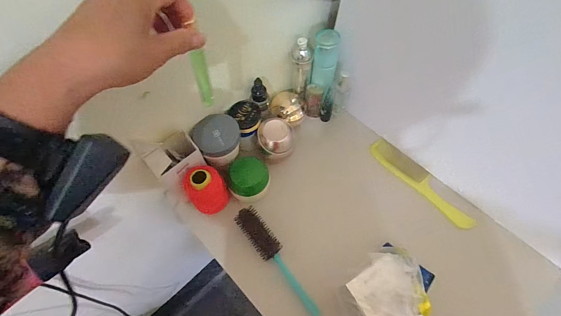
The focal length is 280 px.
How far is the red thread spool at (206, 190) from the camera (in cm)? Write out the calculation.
Endpoints: (206, 165), (207, 215)
Actual span ≈ 8.1 cm
Span in pixels = √((207 − 206)² + (215 − 165)²) = 50 px
Depth = focal length × actual span / span in pixels = 280 × 8.1 / 50 = 45.4 cm
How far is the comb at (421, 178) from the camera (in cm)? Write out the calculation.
Endpoints: (373, 142), (475, 226)
Actual span ≈ 24.6 cm
Span in pixels = √((475 − 373)² + (226 − 142)²) = 132 px
Depth = focal length × actual span / span in pixels = 280 × 24.6 / 132 = 52.2 cm
